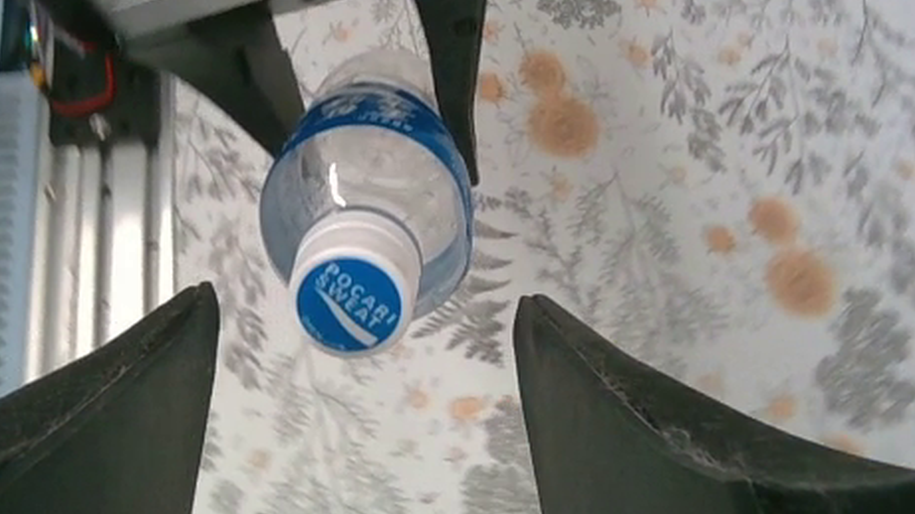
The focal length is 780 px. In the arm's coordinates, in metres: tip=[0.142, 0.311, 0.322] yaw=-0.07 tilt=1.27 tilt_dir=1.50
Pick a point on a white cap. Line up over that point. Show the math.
White cap: pixel (356, 272)
Spot straight below the gripper: (368, 347)
Gap right in the picture ≈ -0.003 m
Gap up in the picture ≈ 0.015 m
Picture right, in the arm's axes = (cos(yaw), sin(yaw)) = (cos(-0.07), sin(-0.07)) = (0.998, -0.070)
Picture up, in the arm's axes = (-sin(yaw), cos(yaw)) = (0.070, 0.998)
Move = gap right × picture right + gap up × picture up = -0.003 × (0.998, -0.070) + 0.015 × (0.070, 0.998) = (-0.002, 0.015) m
New position = tip + move = (0.142, 0.311) + (-0.002, 0.015) = (0.140, 0.326) m
Distance to move = √((-0.002)² + 0.015²) = 0.015 m
Lined up before the move (within 0.02 m)? 0.015 < 0.02, so yes
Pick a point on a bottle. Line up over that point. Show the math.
Bottle: pixel (364, 193)
Spot straight below the gripper: (368, 347)
Gap right in the picture ≈ -0.002 m
Gap up in the picture ≈ 0.043 m
Picture right, in the arm's axes = (cos(yaw), sin(yaw)) = (cos(-0.07), sin(-0.07)) = (0.998, -0.070)
Picture up, in the arm's axes = (-sin(yaw), cos(yaw)) = (0.070, 0.998)
Move = gap right × picture right + gap up × picture up = -0.002 × (0.998, -0.070) + 0.043 × (0.070, 0.998) = (0.001, 0.043) m
New position = tip + move = (0.142, 0.311) + (0.001, 0.043) = (0.143, 0.354) m
Distance to move = √(0.001² + 0.043²) = 0.043 m
Lined up before the move (within 0.02 m)? 0.043 ≥ 0.02, so no
